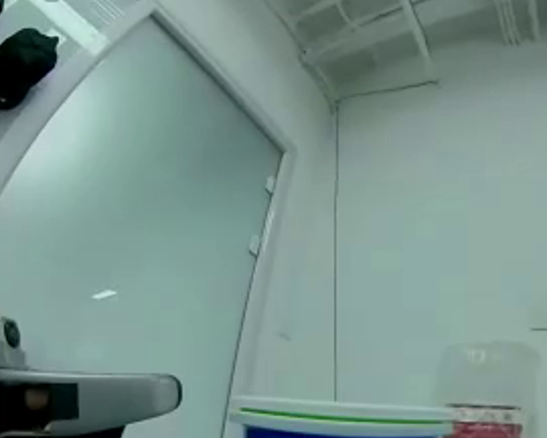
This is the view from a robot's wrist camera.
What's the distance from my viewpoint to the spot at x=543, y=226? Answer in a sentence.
From where the picture was taken, the spot at x=543, y=226 is about 0.906 m away.
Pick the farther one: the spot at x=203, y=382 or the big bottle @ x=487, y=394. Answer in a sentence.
From the camera's viewpoint, the farther of the spot at x=203, y=382 and the big bottle @ x=487, y=394 is the spot at x=203, y=382.
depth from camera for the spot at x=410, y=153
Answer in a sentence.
In this image, the depth of the spot at x=410, y=153 is roughly 1.539 m.
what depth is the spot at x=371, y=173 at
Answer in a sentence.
Judging by eye, the spot at x=371, y=173 is 1.621 m from the camera.
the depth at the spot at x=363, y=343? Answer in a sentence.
Measured from the camera, the spot at x=363, y=343 is 1.089 m away.
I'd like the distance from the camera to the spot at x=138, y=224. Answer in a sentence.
The spot at x=138, y=224 has a depth from the camera of 1.015 m.
